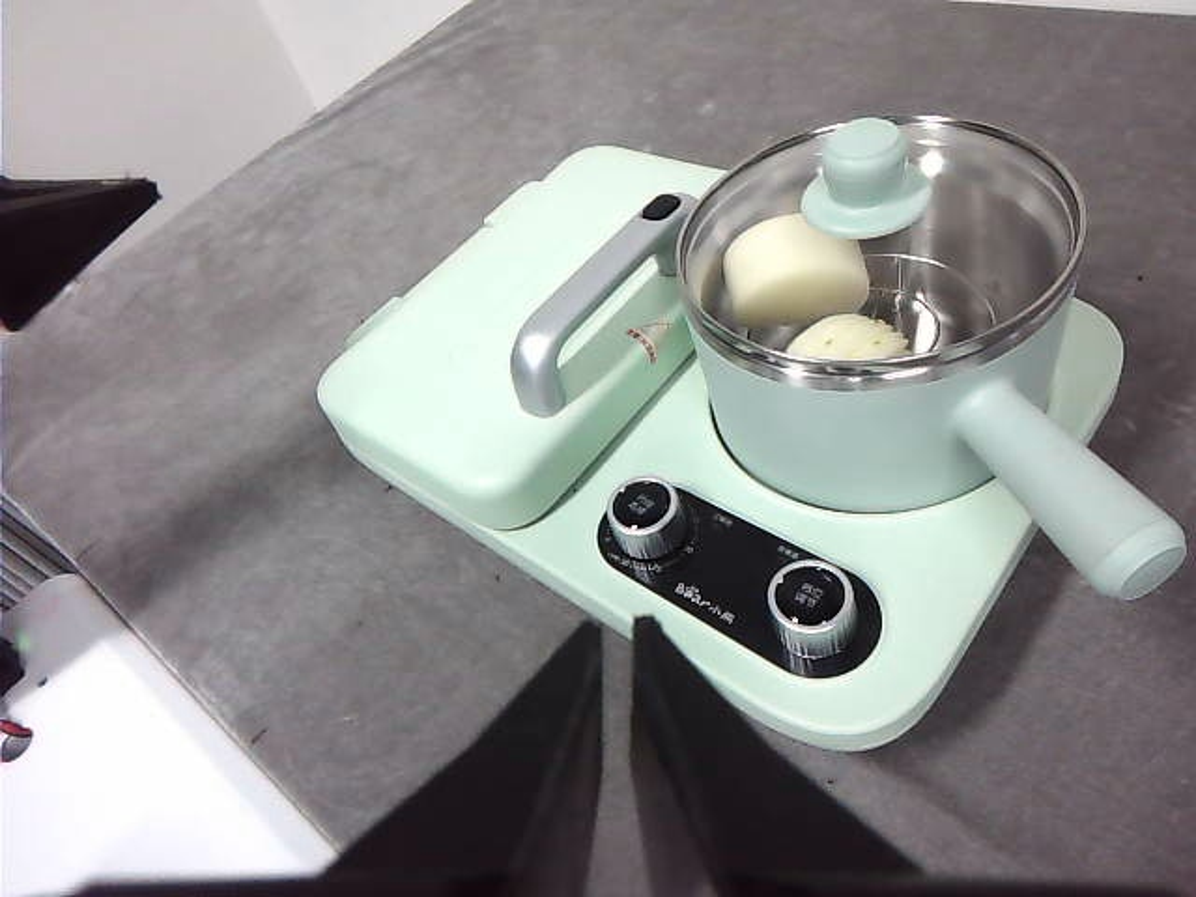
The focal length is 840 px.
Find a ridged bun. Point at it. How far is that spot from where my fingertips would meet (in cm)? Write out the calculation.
Where the fingertips would meet: at (619, 648), depth ≈ 12.3 cm
Ridged bun: at (849, 339), depth ≈ 33.8 cm
Ahead = object depth - fingertip depth = 33.8 - 12.3 = 21.5 cm
Right of the fingertips ≈ 9.4 cm
Down from the fingertips ≈ -7.2 cm
Total distance = √(ahead² + right² + down²) = √(21.5² + 9.4² + (-7.2)²) = 24.5 cm
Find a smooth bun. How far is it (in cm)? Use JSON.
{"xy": [795, 268], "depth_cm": 36.4}
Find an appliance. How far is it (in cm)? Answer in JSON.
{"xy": [877, 701], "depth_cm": 31.0}
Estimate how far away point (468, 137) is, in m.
0.78
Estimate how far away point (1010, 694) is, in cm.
35.4
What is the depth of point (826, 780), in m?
0.35
